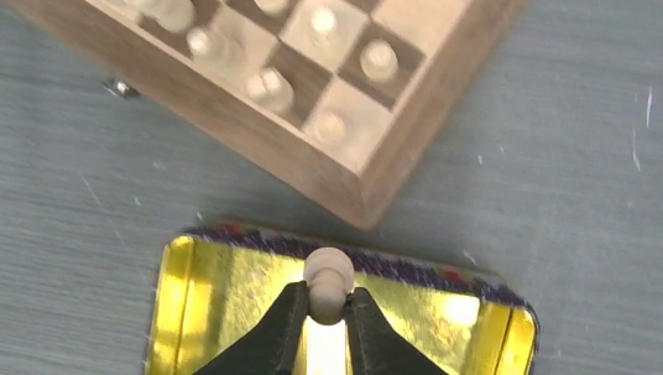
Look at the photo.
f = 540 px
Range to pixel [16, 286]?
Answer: Approximately 0.296 m.
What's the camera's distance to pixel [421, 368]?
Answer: Approximately 0.084 m.
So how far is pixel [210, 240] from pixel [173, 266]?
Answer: Approximately 0.025 m.
